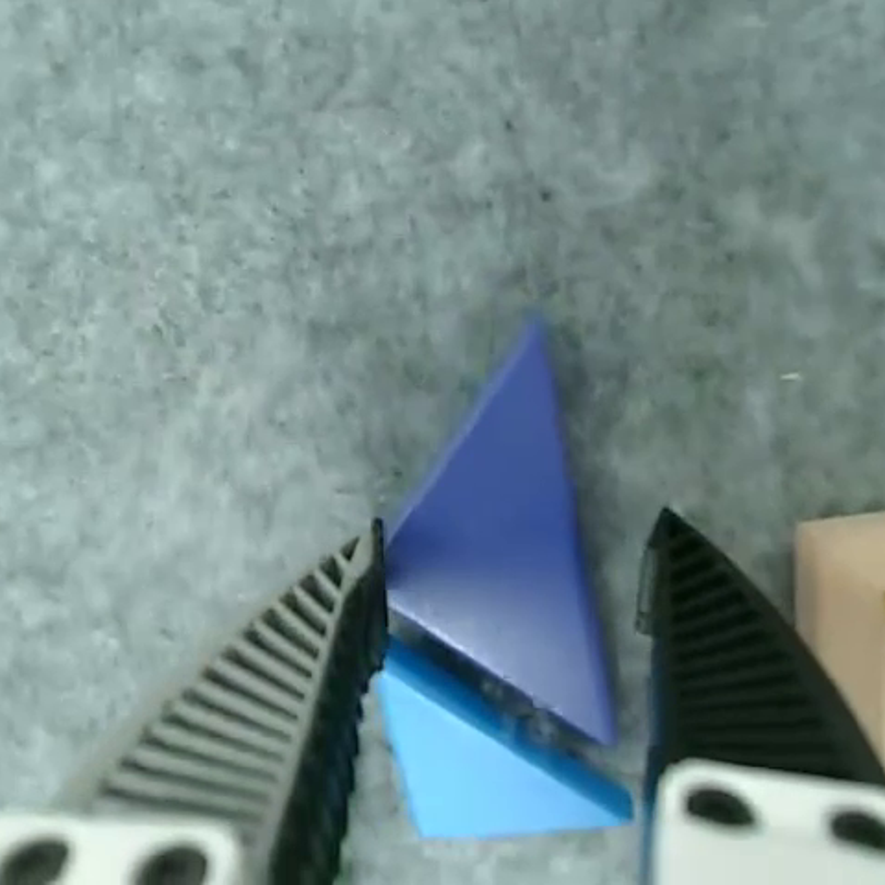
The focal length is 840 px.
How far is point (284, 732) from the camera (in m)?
0.09
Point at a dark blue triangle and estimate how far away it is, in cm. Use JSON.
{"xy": [502, 555], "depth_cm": 11.8}
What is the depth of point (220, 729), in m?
0.09
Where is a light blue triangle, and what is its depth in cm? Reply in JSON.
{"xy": [474, 764], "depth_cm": 12.6}
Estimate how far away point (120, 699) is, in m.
0.14
